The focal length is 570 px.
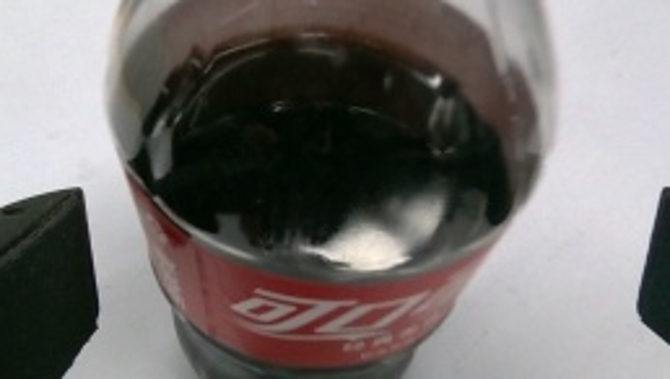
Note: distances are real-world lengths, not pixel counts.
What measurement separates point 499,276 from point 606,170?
0.067 metres

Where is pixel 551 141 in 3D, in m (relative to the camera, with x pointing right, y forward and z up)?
(0.076, 0.200, 0.017)

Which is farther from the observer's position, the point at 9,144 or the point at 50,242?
the point at 9,144

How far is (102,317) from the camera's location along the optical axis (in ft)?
0.515

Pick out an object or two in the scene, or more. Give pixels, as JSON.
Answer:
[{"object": "cola bottle", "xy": [325, 175]}]

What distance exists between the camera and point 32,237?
7.6 centimetres

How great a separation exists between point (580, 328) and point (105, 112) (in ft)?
0.568

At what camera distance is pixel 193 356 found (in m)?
0.151

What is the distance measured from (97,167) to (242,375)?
8.6 cm

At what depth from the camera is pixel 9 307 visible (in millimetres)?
71

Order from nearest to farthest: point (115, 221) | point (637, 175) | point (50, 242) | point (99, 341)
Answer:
point (50, 242) < point (99, 341) < point (115, 221) < point (637, 175)

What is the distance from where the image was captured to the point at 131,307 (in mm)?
160

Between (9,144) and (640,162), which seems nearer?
(9,144)

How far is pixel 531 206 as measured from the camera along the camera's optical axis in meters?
0.197

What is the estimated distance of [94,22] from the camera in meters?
0.224

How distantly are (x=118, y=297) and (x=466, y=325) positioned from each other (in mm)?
103

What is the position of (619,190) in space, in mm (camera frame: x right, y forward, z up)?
(103, 206, -1)

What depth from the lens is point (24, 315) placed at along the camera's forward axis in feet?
0.242
